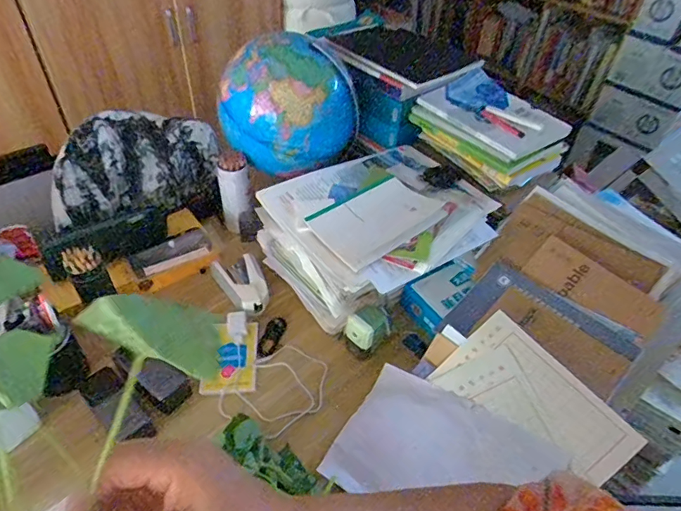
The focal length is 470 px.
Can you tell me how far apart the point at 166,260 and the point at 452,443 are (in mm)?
590

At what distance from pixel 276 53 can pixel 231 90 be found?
111mm

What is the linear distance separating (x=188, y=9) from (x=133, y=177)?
26.18 inches

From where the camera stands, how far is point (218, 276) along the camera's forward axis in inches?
34.88

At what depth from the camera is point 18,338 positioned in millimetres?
676

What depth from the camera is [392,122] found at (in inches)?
39.09

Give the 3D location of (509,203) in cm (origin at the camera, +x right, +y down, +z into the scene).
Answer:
(32.7, -10.1, 90.5)

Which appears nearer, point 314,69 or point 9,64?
point 314,69

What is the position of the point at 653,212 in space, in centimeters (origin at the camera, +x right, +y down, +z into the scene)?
(102.4, -14.2, 153.3)

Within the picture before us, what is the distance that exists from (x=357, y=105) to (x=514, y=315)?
1.713ft

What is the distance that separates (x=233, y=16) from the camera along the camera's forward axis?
1431 mm

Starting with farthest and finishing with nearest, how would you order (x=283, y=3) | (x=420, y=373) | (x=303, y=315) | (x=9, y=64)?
(x=283, y=3)
(x=9, y=64)
(x=303, y=315)
(x=420, y=373)

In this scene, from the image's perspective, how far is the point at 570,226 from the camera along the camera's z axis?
867mm

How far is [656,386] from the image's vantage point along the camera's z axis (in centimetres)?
114.8

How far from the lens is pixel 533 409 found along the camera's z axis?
69.3 cm

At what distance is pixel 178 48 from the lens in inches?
53.10

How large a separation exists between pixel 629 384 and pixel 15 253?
1349 mm

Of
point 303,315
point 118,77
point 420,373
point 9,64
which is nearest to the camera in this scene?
point 420,373

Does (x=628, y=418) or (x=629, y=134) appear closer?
(x=628, y=418)

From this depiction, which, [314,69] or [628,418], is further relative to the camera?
[628,418]

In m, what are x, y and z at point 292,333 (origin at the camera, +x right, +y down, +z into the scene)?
(-0.089, 0.144, 0.860)

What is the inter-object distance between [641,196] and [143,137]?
1.544m

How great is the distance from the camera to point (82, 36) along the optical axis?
1207 mm
